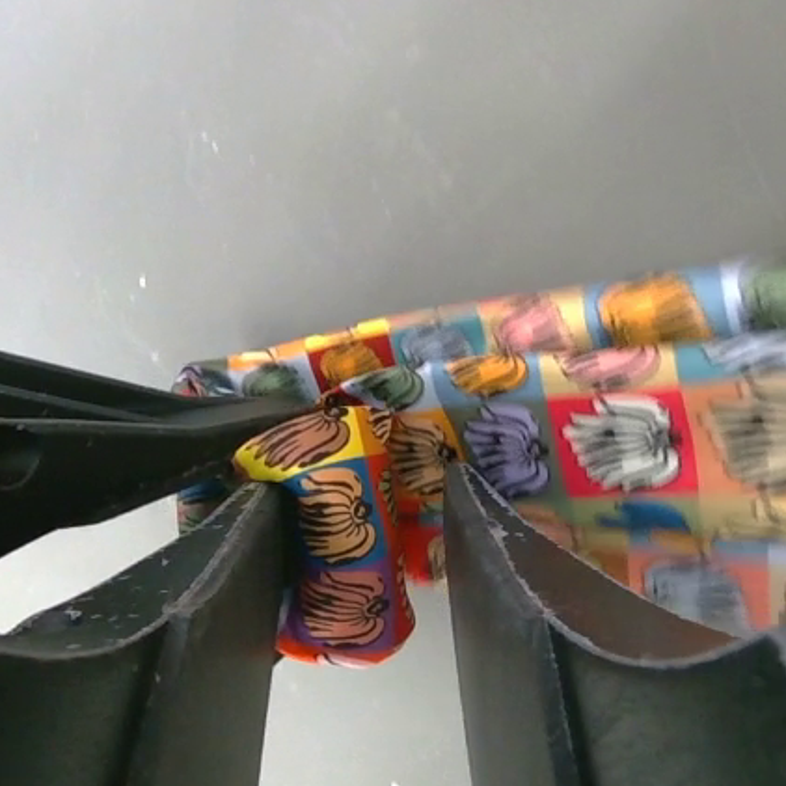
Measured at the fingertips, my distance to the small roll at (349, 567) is 0.8 in.
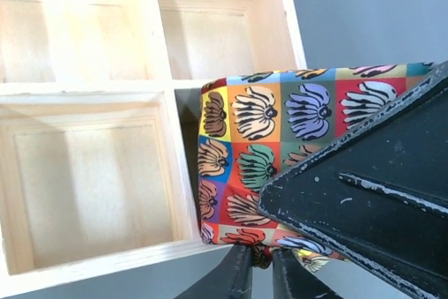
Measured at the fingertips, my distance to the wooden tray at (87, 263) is 2.8 in.
